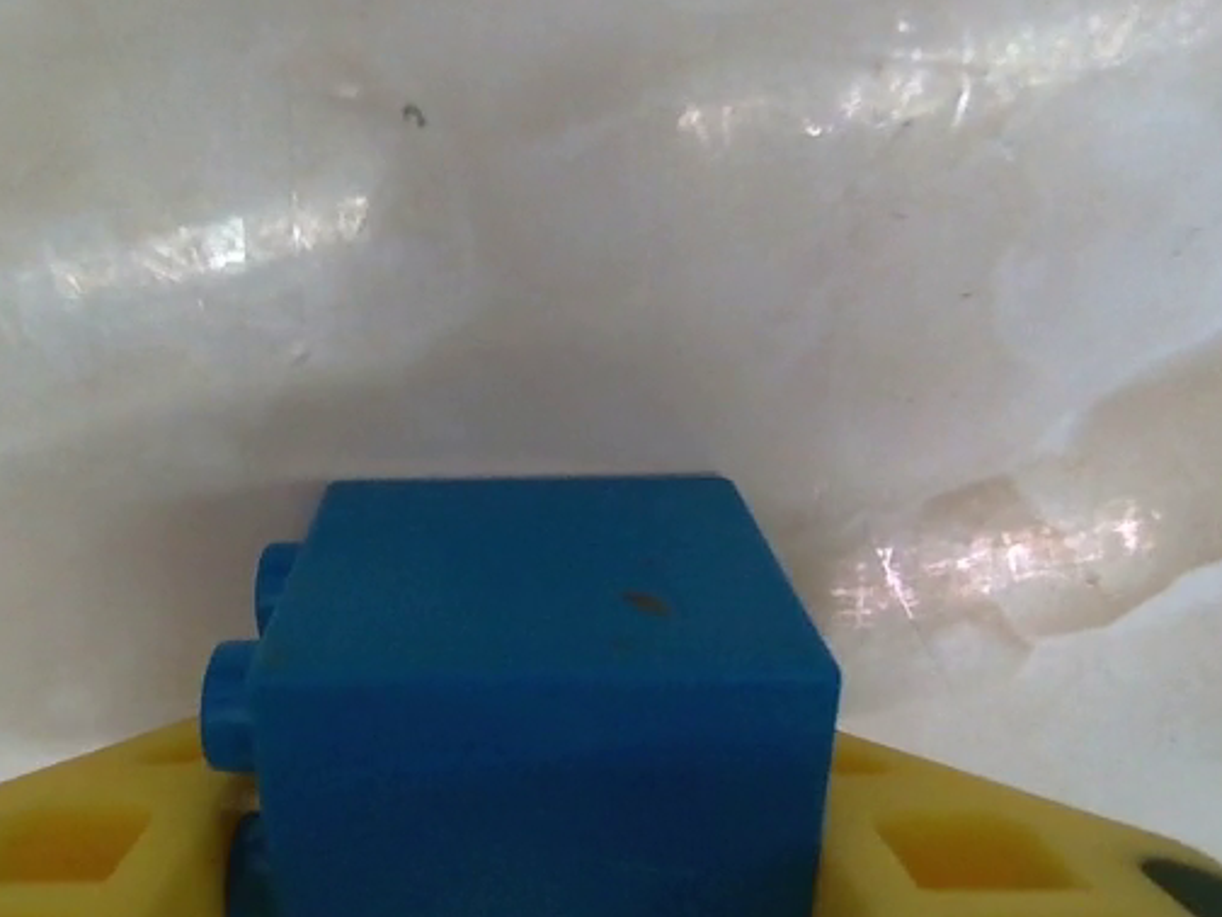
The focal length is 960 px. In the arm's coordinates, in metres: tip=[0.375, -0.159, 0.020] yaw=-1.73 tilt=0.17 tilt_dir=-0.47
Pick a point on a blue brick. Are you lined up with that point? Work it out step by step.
Blue brick: pixel (546, 743)
Where the gripper would land: (513, 759)
Gap right in the image ≈ 0.001 m
Gap up in the image ≈ 0.019 m
Image right, in the arm's axes = (cos(yaw), sin(yaw)) = (cos(-1.73), sin(-1.73)) = (-0.159, -0.987)
Image up, in the arm's axes = (-sin(yaw), cos(yaw)) = (0.987, -0.159)
Move = gap right · image right + gap up · image up = 0.001 · (-0.159, -0.987) + 0.019 · (0.987, -0.159) = (0.019, -0.004) m
Goal = tip + move = (0.375, -0.159) + (0.019, -0.004) = (0.394, -0.163) m
Length of the move = √(0.019² + (-0.004)²) = 0.019 m
Lined up (within 0.02 m)? 0.019 < 0.02, so yes
